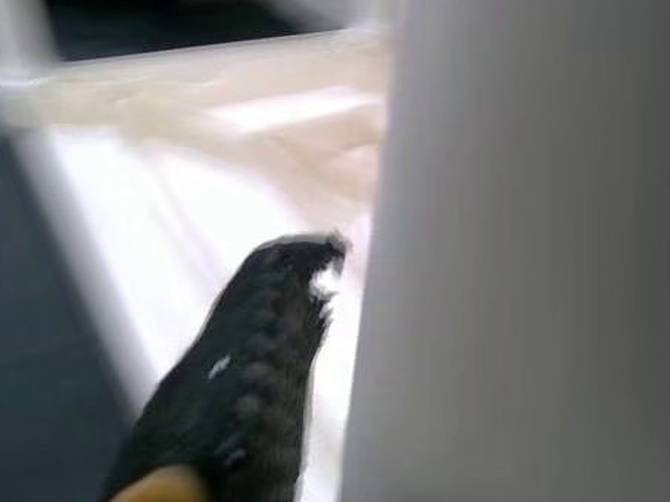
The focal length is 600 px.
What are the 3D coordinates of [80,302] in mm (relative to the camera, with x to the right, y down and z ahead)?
(-131, 26, 319)

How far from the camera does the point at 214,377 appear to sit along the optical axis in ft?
0.21

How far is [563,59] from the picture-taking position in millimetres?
52

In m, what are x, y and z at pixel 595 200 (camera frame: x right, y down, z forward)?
(0.024, -0.005, 0.054)

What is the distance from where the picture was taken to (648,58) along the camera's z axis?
0.157 ft

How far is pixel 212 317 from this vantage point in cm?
7.5

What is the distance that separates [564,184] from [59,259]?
34.0 cm

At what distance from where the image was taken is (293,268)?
8.4cm

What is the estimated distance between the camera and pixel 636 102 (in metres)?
0.05

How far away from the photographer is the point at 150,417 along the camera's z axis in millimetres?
64

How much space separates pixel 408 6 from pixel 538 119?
19mm

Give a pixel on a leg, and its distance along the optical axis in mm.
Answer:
(600,220), 54 mm

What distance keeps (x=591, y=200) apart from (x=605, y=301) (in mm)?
10

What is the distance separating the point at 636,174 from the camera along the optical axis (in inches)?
2.02

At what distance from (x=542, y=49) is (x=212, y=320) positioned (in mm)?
48
